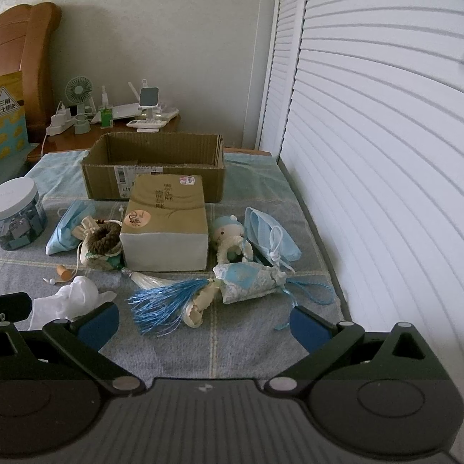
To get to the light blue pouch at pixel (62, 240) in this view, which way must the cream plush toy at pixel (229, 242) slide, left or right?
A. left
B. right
A
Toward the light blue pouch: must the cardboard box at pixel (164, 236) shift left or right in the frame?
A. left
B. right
A
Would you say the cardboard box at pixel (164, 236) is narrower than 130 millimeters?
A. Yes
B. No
A
